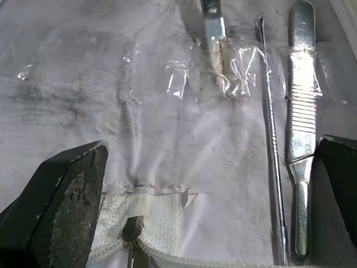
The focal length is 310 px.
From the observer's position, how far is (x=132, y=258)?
0.280ft

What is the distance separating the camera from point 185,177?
9.8 centimetres

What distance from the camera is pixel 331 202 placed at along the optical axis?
0.092 metres

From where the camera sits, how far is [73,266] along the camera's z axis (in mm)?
73

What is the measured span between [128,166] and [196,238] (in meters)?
0.031

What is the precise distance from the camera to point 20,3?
0.144 meters

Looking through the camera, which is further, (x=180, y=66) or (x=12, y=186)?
(x=180, y=66)

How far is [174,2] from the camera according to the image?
15.1 centimetres

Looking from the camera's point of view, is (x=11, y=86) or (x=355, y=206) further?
(x=11, y=86)

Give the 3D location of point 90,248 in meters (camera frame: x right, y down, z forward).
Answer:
(-0.023, 0.030, 0.085)

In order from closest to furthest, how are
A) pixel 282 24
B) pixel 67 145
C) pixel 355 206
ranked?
pixel 355 206
pixel 67 145
pixel 282 24

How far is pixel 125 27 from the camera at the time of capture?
0.139 meters

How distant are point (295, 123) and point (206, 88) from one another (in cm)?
3.3

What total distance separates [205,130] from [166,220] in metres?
0.032

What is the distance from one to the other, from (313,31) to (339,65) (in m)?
0.022

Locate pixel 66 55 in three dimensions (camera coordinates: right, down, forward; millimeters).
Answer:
(-45, -32, 126)

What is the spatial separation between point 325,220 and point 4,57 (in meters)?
0.127

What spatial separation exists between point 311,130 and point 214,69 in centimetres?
4.1

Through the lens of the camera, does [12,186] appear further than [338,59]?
No

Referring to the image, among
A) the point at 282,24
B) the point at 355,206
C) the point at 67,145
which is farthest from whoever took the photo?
the point at 282,24

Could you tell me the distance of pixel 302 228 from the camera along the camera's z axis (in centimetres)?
8.8

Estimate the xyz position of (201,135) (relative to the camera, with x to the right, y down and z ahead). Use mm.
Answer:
(8, 0, 105)

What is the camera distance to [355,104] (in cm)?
10.7
